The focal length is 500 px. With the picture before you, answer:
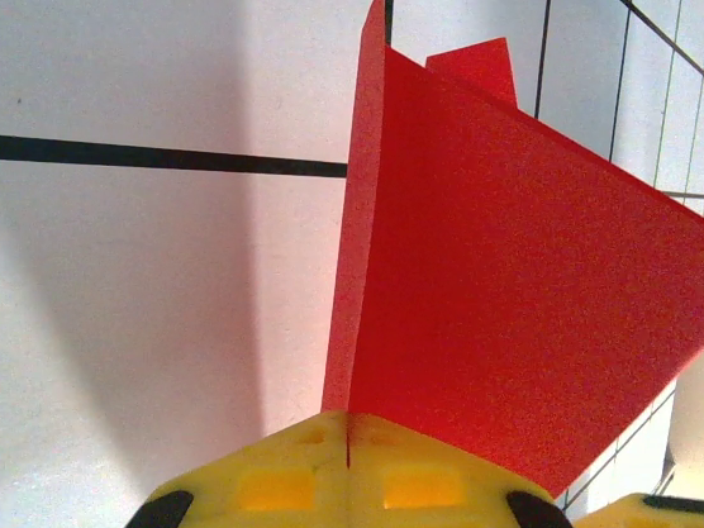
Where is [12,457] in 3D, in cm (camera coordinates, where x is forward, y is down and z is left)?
(8.8, 3.5, 6.1)

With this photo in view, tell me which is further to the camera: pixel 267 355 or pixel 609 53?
pixel 609 53

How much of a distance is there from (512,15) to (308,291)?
5.28 inches

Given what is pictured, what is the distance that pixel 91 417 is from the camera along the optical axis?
0.10 m

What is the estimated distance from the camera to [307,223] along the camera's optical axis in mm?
130

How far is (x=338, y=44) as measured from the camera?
0.420ft

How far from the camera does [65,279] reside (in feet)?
0.29

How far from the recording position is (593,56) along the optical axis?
24.8 centimetres

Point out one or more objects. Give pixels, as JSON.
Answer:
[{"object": "paper plane", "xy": [502, 315]}]

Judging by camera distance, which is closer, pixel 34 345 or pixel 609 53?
pixel 34 345

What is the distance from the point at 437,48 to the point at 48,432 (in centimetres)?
14.6

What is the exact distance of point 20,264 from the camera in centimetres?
8.4

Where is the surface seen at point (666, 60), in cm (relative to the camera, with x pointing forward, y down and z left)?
(33.7, -13.7, -21.1)

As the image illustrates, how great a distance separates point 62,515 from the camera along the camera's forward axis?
96mm

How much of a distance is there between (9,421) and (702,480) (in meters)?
0.71

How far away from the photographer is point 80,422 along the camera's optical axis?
96 mm

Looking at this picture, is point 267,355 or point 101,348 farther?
point 267,355

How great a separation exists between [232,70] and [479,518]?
0.314ft
